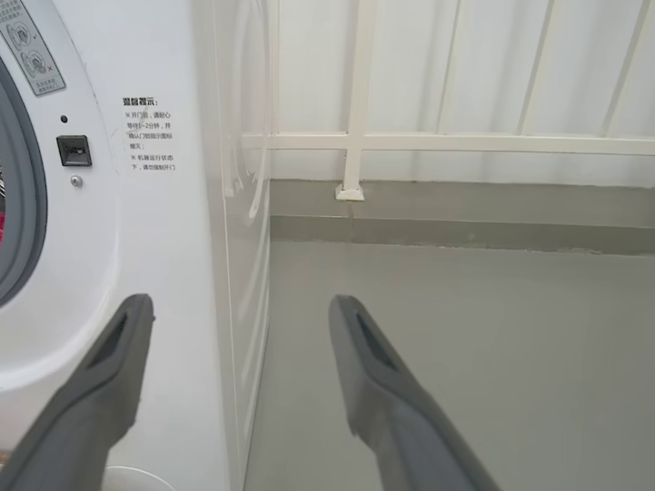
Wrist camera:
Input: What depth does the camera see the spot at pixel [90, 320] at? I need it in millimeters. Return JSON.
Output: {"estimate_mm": 338}
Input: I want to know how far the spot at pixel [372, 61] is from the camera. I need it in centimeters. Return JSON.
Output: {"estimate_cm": 105}
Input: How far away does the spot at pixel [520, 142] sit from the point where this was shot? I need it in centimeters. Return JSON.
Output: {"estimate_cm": 111}
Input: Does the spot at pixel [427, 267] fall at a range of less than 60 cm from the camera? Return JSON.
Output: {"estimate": false}
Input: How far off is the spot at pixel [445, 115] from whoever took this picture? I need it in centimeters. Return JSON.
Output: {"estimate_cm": 110}
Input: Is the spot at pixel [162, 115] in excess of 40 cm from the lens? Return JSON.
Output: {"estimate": false}
